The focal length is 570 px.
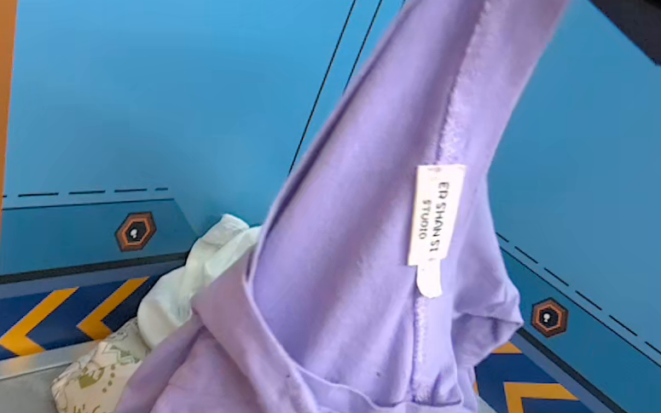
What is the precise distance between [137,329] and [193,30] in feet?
0.86

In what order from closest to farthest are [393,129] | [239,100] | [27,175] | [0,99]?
[393,129] → [0,99] → [27,175] → [239,100]

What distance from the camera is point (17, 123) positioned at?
0.41 metres

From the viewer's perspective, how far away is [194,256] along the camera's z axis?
24.00 inches

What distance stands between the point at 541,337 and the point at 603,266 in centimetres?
11.1

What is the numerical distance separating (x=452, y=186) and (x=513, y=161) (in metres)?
0.61

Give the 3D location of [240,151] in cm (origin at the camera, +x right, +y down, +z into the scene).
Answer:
(-9.5, -5.0, 59.4)

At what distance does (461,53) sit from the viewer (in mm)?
212

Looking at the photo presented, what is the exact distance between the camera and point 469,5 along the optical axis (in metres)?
0.21

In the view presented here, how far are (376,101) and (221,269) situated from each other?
396 mm

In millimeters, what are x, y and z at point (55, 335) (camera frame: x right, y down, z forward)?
(-280, 121, 535)

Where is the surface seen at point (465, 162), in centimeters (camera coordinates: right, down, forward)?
(4.7, -1.3, 22.9)

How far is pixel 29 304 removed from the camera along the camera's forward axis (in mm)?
497

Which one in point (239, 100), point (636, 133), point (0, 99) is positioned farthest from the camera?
point (636, 133)

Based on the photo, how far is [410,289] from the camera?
0.25 m

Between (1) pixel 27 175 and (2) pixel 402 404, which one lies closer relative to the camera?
(2) pixel 402 404

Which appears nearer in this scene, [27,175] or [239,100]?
[27,175]

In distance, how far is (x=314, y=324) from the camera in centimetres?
25.6

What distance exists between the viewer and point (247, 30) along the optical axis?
52.5cm

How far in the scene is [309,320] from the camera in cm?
25.7

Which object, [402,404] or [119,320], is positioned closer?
[402,404]

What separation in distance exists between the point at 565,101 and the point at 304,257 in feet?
2.00

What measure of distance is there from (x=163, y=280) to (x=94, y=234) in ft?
0.31
